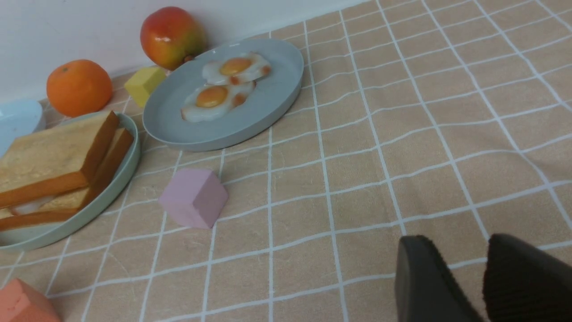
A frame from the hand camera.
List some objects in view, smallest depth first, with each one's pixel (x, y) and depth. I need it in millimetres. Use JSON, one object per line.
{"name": "red cube", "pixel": [19, 302], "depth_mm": 286}
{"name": "purple cube", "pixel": [194, 197], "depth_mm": 309}
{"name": "toast sandwich", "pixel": [60, 208], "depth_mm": 378}
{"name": "gray plate", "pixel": [27, 239], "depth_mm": 384}
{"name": "toast sandwich", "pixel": [56, 160], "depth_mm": 384}
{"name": "gray plate", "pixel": [274, 94], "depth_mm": 435}
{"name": "fried egg", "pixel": [208, 102], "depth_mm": 445}
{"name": "fried egg", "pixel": [246, 67], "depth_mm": 466}
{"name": "yellow cube", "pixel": [140, 86], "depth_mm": 468}
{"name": "orange fruit", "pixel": [75, 88], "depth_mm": 495}
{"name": "light blue plate", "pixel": [20, 117], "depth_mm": 570}

